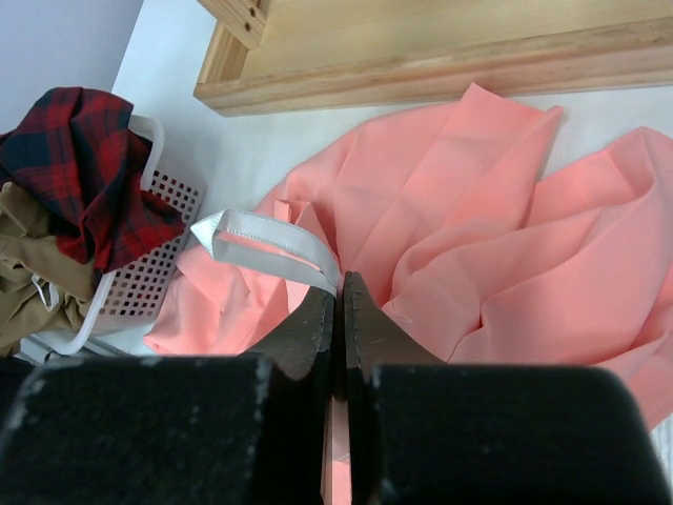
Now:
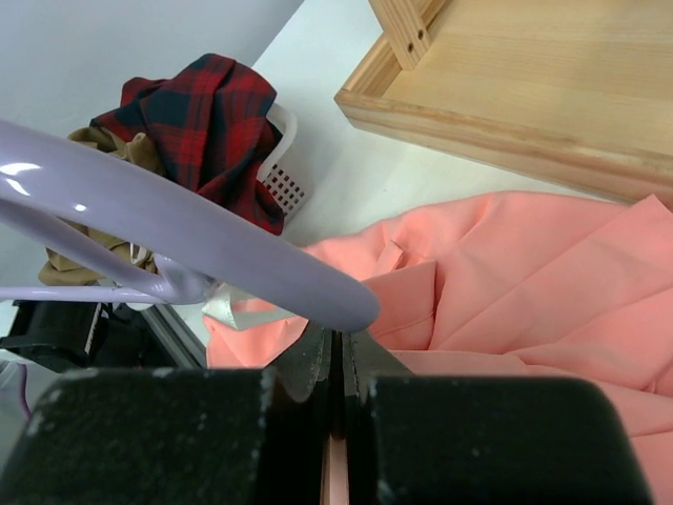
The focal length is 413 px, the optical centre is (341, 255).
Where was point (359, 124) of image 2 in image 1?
[226, 112]
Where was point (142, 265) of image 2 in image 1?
[60, 310]
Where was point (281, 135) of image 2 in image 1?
[151, 142]
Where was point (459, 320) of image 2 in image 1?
[360, 243]
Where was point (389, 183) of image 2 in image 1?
[270, 154]
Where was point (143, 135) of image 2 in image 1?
[9, 184]
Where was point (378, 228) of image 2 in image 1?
[271, 196]
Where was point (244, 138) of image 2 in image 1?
[113, 154]
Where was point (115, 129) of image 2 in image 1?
out of view
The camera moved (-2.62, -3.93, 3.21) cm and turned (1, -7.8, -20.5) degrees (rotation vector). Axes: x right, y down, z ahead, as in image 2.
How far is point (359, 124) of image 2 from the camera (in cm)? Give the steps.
Match in image 1: (226, 112)
Lens distortion: small
With the camera's turn undone = (226, 112) rotated by (-1, 7.8, 20.5) degrees = (338, 102)
Parallax in y = 102 - 124 = -22 px
Pixels from centre = 102 - 255 = -153 px
Depth = (focal length * move down - pixels from centre * move ahead) / parallax = (413 * (-3.93) - (-153) * 3.21) / (-22) = (-1623.09 - (-491.13)) / (-22) = -1131.96 / (-22) = 51.5 cm
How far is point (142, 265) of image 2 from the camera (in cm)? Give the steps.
Match in image 1: (60, 310)
Lens distortion: small
With the camera's turn undone = (60, 310) rotated by (-1, 7.8, 20.5) degrees = (132, 228)
Parallax in y = 228 - 265 = -37 px
Pixels from centre = 228 - 255 = -27 px
Depth = (focal length * move down - pixels from centre * move ahead) / parallax = (413 * (-3.93) - (-27) * 3.21) / (-37) = (-1623.09 - (-86.67)) / (-37) = -1536.42 / (-37) = 41.5 cm
